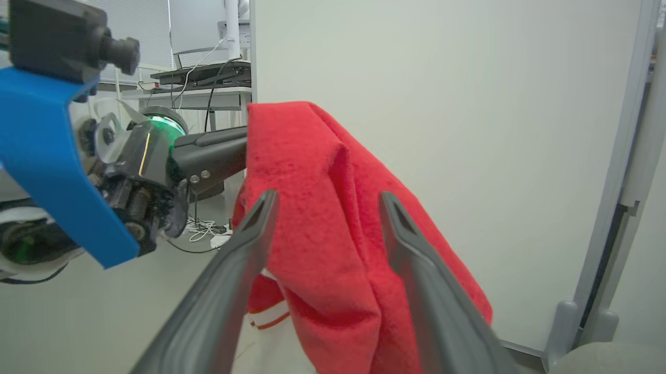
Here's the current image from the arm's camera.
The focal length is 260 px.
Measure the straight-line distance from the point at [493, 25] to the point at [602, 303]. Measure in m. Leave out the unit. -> 0.683
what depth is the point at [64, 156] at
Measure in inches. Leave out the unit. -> 3.5
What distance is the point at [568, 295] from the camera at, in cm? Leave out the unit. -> 58.1
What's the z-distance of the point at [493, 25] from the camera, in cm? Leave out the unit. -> 54.5
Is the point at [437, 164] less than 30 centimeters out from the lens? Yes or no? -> No
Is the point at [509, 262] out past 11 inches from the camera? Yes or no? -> Yes
